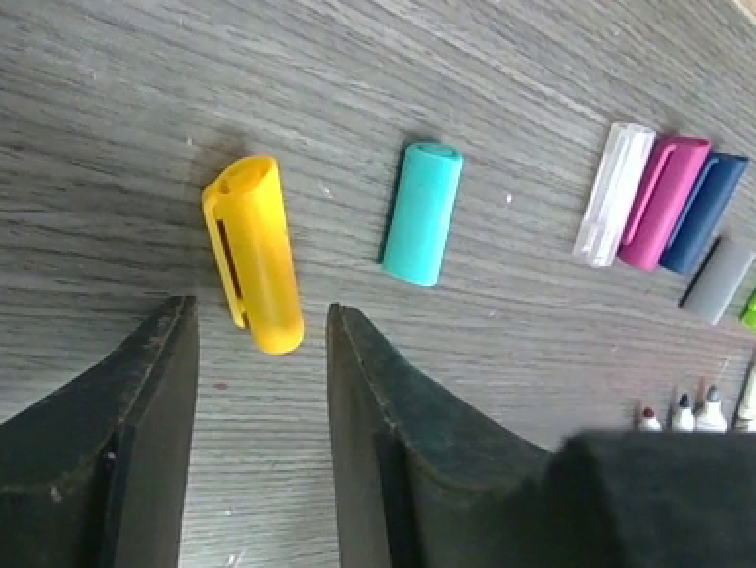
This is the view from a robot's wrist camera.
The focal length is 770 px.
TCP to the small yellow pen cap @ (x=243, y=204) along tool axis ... 0.7 cm.
